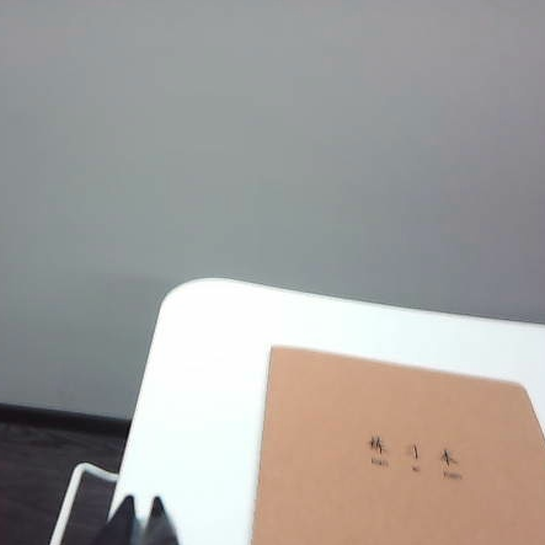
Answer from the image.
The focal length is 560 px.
how far left or right do the fingers have to go to be in line with the notebook
I need it in cm. Number only. Use signs: + is right.
13.3
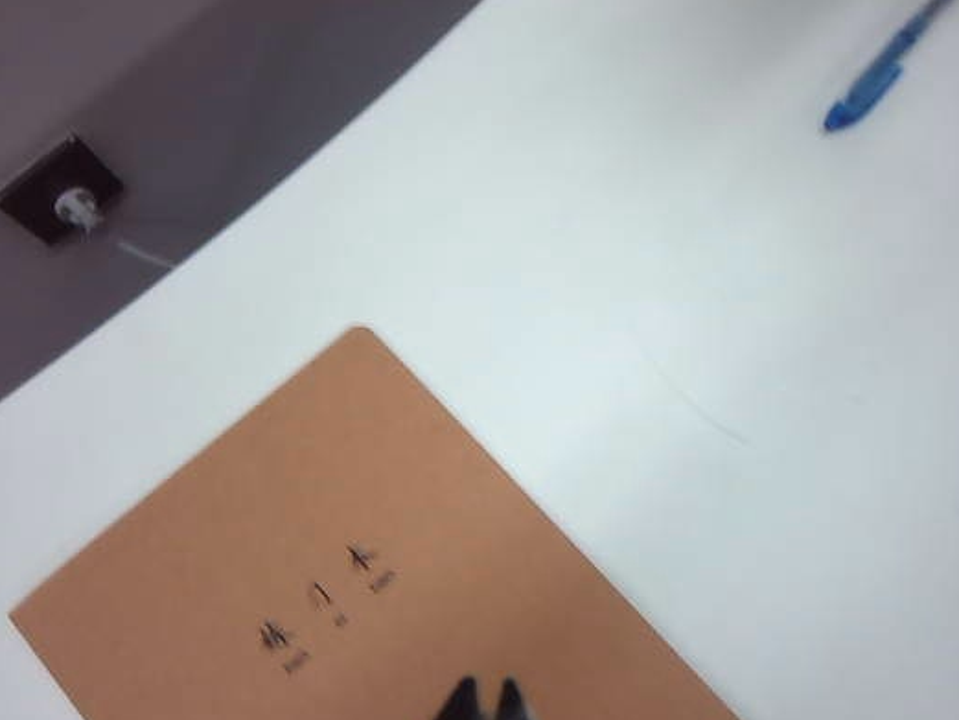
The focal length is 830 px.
how far left or right do the fingers have to go to be in line with the pen
I need it in cm. Number only. Count right as positive.
16.0
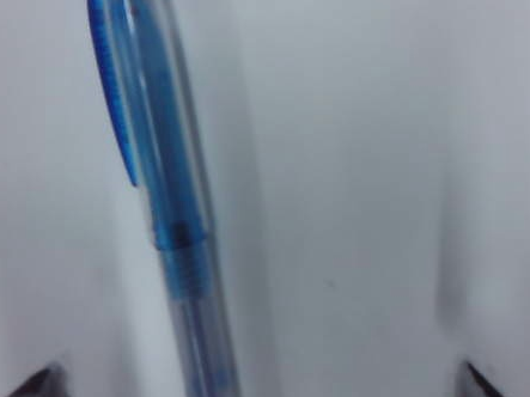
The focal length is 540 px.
how far left or right do the fingers have to go to be in line with the pen at pixel (141, 66)
I need it in cm. Number only. Count right as positive.
-2.4
